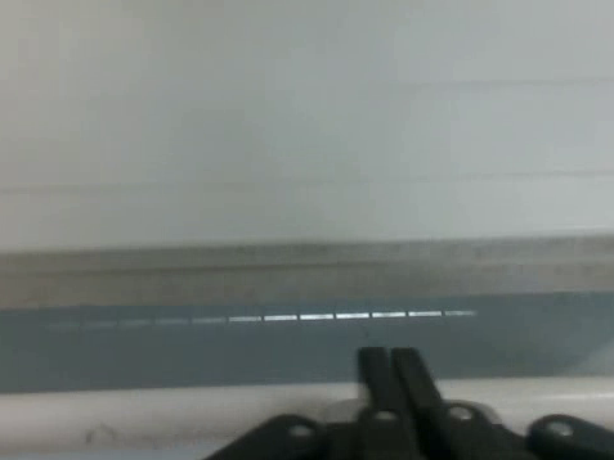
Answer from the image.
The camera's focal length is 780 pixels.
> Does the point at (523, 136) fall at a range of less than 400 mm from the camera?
Yes.
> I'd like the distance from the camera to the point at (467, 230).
252 mm.
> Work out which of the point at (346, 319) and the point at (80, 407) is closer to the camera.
The point at (80, 407).
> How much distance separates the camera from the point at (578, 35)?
277 mm.
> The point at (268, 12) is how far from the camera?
272 mm.
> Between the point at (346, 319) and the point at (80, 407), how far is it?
304 mm.
